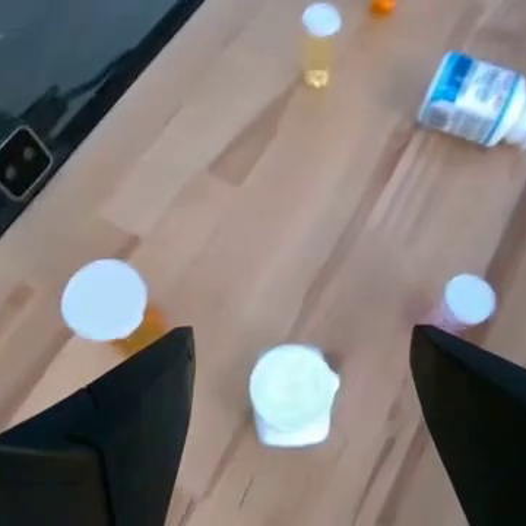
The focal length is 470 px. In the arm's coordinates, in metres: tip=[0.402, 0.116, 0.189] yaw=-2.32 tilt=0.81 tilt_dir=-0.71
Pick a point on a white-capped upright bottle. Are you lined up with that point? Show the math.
White-capped upright bottle: at (294, 393)
Going straight down, the gripper lands at: (298, 412)
Offset right in the image ≈ -0.002 m
Offset up in the image ≈ 0.008 m
Image right, in the arm's axes = (cos(yaw), sin(yaw)) = (cos(-2.32), sin(-2.32)) = (-0.681, -0.732)
Image up, in the arm's axes = (-sin(yaw), cos(yaw)) = (0.732, -0.681)
Move = offset right * image right + offset up * image up = -0.002 * (-0.681, -0.732) + 0.008 * (0.732, -0.681) = (0.007, -0.004) m
Goal = tip + move = (0.402, 0.116) + (0.007, -0.004) = (0.409, 0.112) m
Length of the move = sqrt(0.007^2 + (-0.004)^2) = 0.008 m
Lined up (within 0.02 m)? 0.008 < 0.02, so yes
